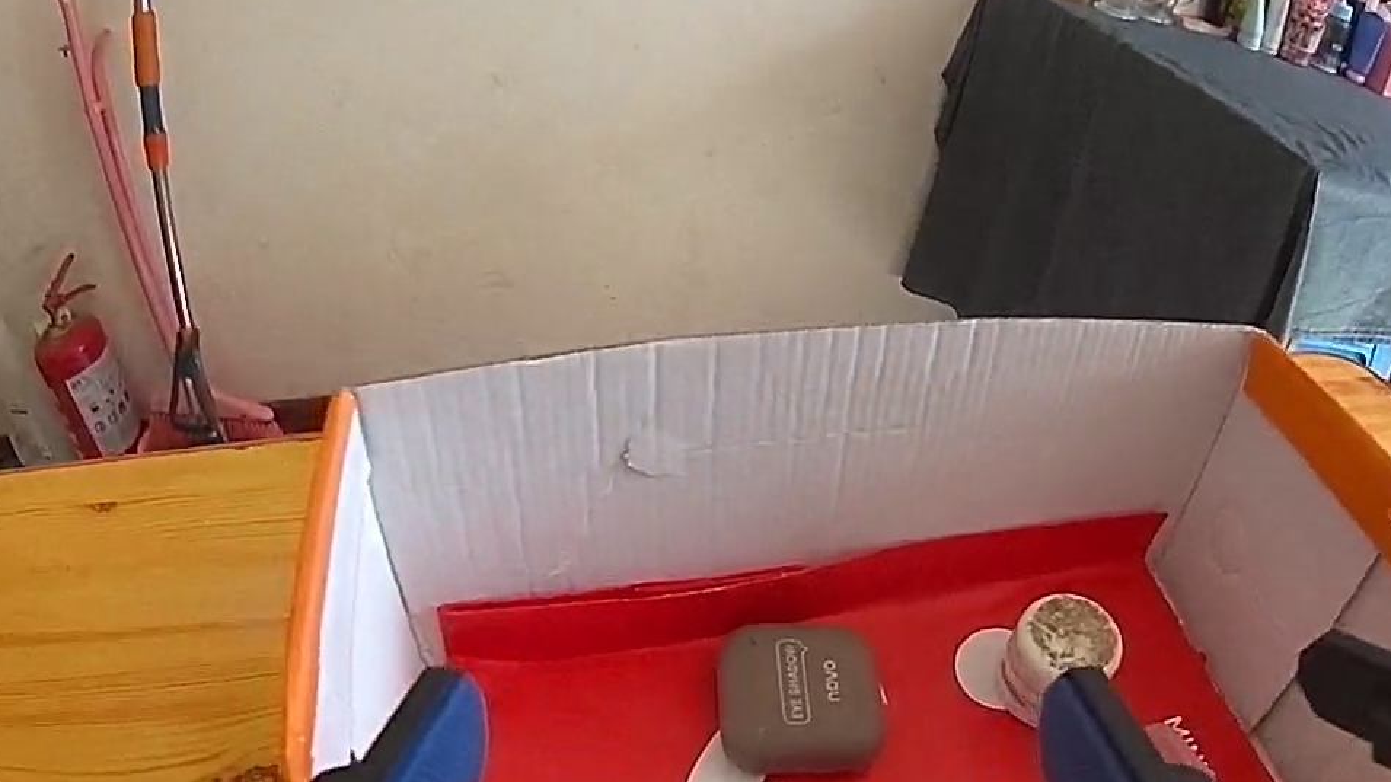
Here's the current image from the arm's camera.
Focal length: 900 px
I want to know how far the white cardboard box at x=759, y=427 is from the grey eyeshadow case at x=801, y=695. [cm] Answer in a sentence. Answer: The white cardboard box at x=759, y=427 and the grey eyeshadow case at x=801, y=695 are 7.8 cm apart.
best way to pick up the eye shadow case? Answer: Grip opposite sides gently, lift straight up.
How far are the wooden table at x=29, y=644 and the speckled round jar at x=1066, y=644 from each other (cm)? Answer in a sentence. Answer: The actual distance between the wooden table at x=29, y=644 and the speckled round jar at x=1066, y=644 is close to 37.0 cm.
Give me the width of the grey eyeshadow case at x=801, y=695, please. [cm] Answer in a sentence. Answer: Edge to edge, the grey eyeshadow case at x=801, y=695 spans 4.9 cm.
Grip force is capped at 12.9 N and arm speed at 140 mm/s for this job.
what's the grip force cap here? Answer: The grip force cap is 12.9 N.
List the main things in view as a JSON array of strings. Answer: ["open cardboard box", "red lining", "brown rounded-square case", "small round container with speckled top", "wooden table", "fire extinguisher", "pink broom", "pole with orange sections", "table with dark cloth", "bottles", "gripper fingers"]
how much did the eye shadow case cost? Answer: Can't tell its price from the photo, as no price is visible.
